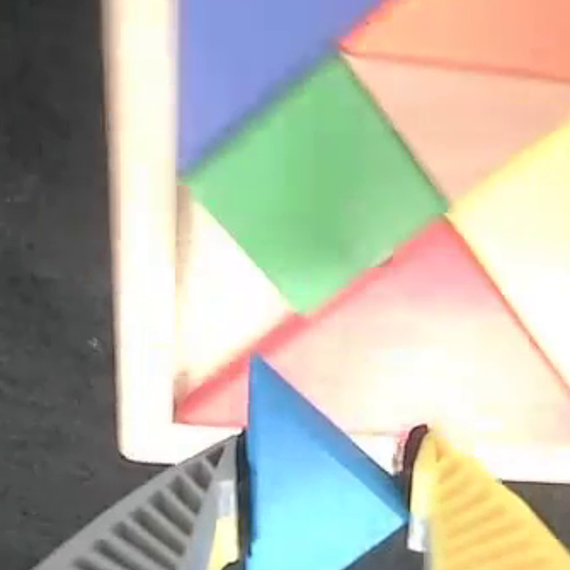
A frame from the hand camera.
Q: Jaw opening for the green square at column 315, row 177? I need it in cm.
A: 3.6
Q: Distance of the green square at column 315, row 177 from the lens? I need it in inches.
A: 5.7
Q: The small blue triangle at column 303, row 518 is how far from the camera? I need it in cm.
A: 12.4
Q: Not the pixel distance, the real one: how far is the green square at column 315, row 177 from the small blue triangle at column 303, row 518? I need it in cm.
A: 6.3
